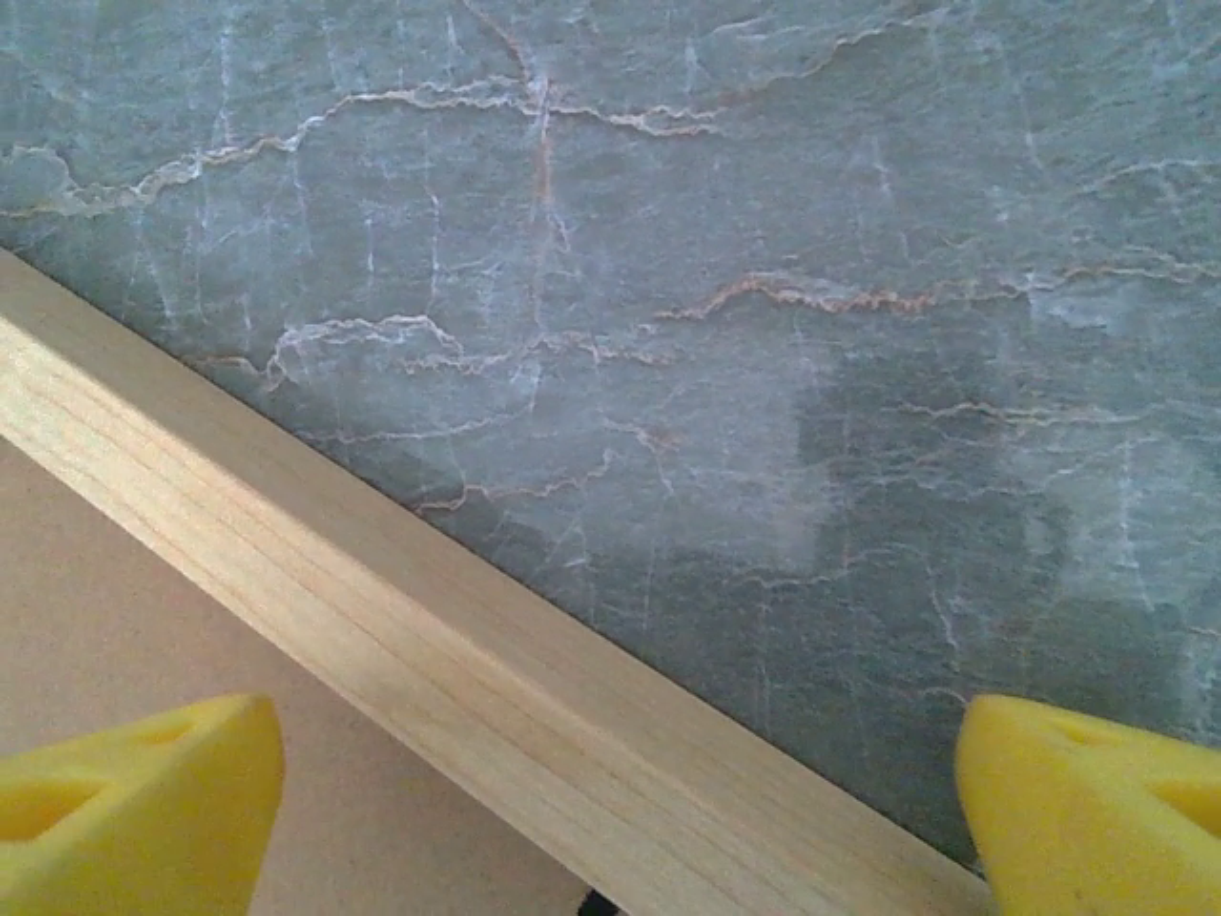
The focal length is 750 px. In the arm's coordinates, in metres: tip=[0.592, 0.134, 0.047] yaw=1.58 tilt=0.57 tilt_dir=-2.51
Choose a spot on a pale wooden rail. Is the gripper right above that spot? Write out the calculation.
Pale wooden rail: at (659, 800)
Where the gripper would land: (621, 732)
Error right in the image ~ 0.005 m
Error up in the image ~ -0.007 m
Image right, in the arm's axes = (cos(yaw), sin(yaw)) = (cos(1.58), sin(1.58)) = (-0.009, 1.000)
Image up, in the arm's axes = (-sin(yaw), cos(yaw)) = (-1.000, -0.009)
Move = error right * image right + error up * image up = 0.005 * (-0.009, 1.000) + (-0.007) * (-1.000, -0.009) = (0.007, 0.005) m
New position = tip + move = (0.592, 0.134) + (0.007, 0.005) = (0.599, 0.139) m
Distance to move = sqrt(0.007**2 + 0.005**2) = 0.009 m
Lined up (within 0.02 m)? 0.009 < 0.02, so yes
